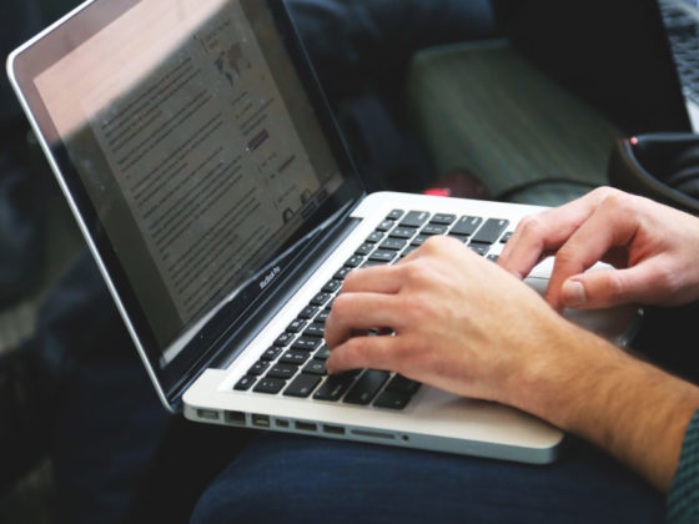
What distance is the laptop hinge from the camera at?
Answer:
The camera sees the laptop hinge at a depth of 119.3 centimeters.
how far apart the laptop keyboard at pixel (307, 329) and pixel (647, 253)
Answer:
distance from the laptop keyboard at pixel (307, 329) to pixel (647, 253) is roughly 27.9 centimeters
For this photo, is pixel (461, 13) or pixel (305, 443) closer to the camera?
Answer:
Between pixel (461, 13) and pixel (305, 443), the one closer to the camera is pixel (305, 443).
Depth to pixel (199, 351), please.
Answer:
The depth at pixel (199, 351) is 111.9 centimeters.
Along the viewing direction, how far away is the laptop keyboard at pixel (307, 329)?
Answer:
From the viewpoint of this photo, the laptop keyboard at pixel (307, 329) is 115.7 centimeters away.
dist the laptop hinge at pixel (272, 298) to pixel (461, 13)?
Answer:
distance from the laptop hinge at pixel (272, 298) to pixel (461, 13) is roughly 82.5 centimeters
how far apart pixel (199, 351) and pixel (305, 443)
Answer:
Measured point to point, pixel (199, 351) and pixel (305, 443) are 12.5 centimeters apart.
